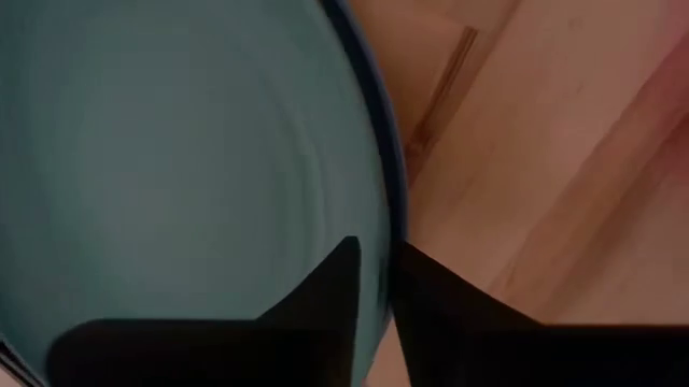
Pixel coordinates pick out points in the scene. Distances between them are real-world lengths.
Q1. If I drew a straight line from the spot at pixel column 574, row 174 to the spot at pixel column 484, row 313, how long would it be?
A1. about 7.8 centimeters

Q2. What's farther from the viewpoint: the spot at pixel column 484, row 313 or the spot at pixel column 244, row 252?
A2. the spot at pixel column 244, row 252

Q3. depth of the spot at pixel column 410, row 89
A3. about 12.4 centimeters

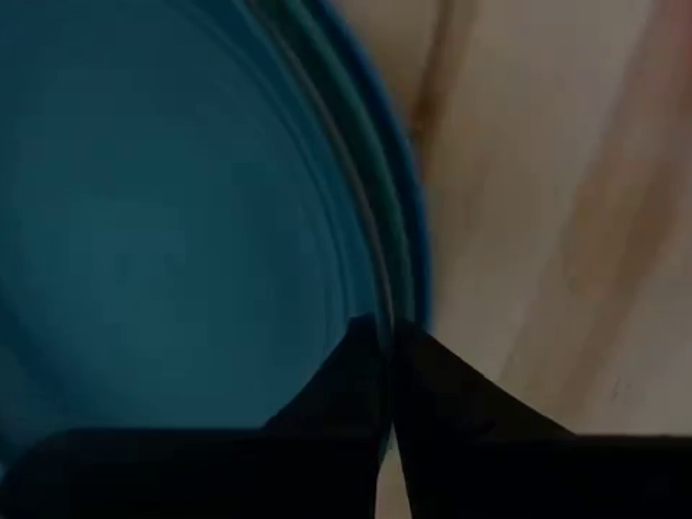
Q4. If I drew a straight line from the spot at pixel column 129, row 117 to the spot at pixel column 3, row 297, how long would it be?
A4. about 9.7 centimeters

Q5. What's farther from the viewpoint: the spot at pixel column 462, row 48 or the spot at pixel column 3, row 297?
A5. the spot at pixel column 3, row 297

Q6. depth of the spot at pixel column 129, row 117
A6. about 16.2 centimeters

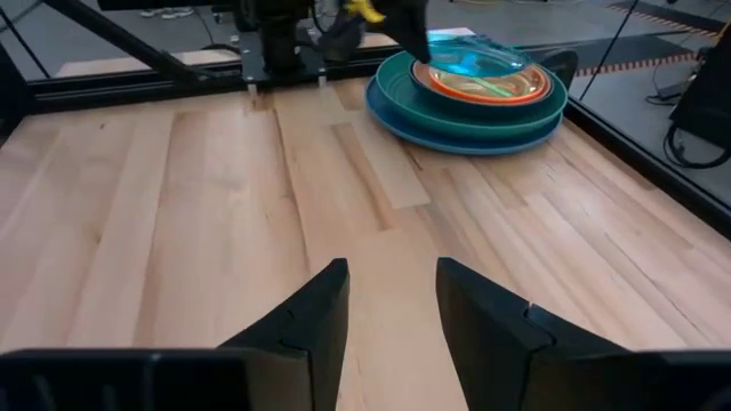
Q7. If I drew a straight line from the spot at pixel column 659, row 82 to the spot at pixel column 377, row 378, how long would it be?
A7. about 304.6 centimeters

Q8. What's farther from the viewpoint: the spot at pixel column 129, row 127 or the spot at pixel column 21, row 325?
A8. the spot at pixel column 129, row 127

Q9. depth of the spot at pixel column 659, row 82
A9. about 240.6 centimeters

